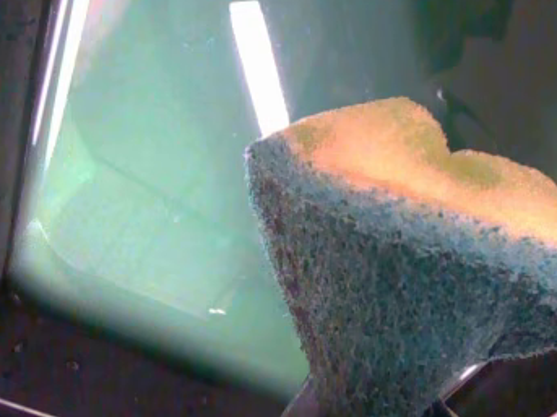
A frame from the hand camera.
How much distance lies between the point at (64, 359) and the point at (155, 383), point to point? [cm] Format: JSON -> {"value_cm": 3.5}
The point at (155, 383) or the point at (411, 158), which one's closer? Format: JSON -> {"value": "point at (411, 158)"}
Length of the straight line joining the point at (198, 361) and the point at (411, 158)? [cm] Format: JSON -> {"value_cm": 17.9}
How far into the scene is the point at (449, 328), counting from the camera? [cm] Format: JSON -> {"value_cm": 6.2}
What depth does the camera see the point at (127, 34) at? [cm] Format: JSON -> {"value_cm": 14.8}
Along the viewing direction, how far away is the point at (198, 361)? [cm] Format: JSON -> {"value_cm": 22.6}
